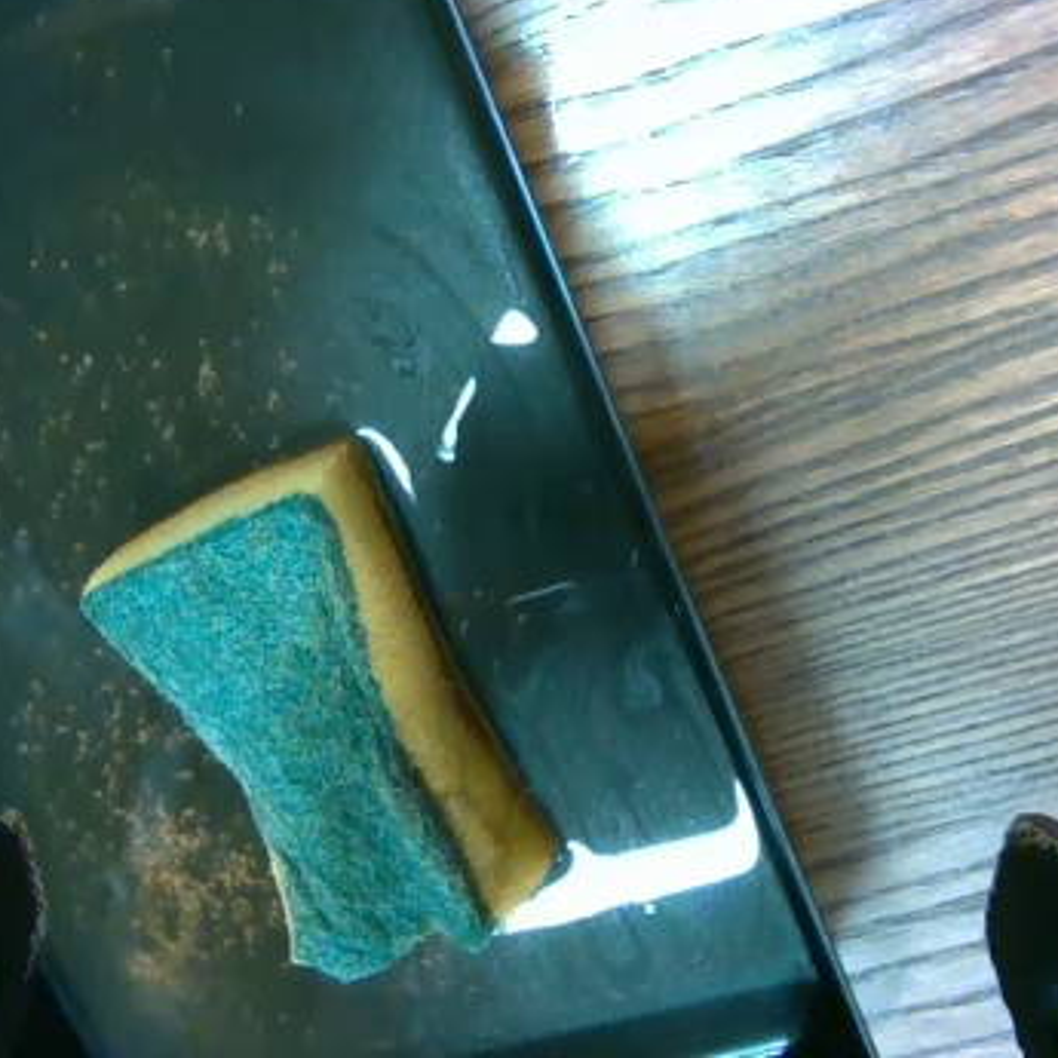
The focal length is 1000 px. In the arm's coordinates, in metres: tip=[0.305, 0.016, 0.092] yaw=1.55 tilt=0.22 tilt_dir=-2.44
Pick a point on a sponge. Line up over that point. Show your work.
Sponge: at (256, 602)
Where the gripper would land: (587, 548)
Gap right in the picture ≈ -0.055 m
Gap up in the picture ≈ -0.003 m
Picture right, in the arm's axes = (cos(yaw), sin(yaw)) = (cos(1.55), sin(1.55)) = (0.021, 1.000)
Picture up, in the arm's axes = (-sin(yaw), cos(yaw)) = (-1.000, 0.021)
Move = gap right × picture right + gap up × picture up = -0.055 × (0.021, 1.000) + (-0.003) × (-1.000, 0.021) = (0.002, -0.055) m
Target = tip + move = (0.305, 0.016) + (0.002, -0.055) = (0.307, -0.039) m
Distance to move = √(0.002² + (-0.055)²) = 0.055 m
Already lined up (within 0.02 m)? 0.055 ≥ 0.02, so no
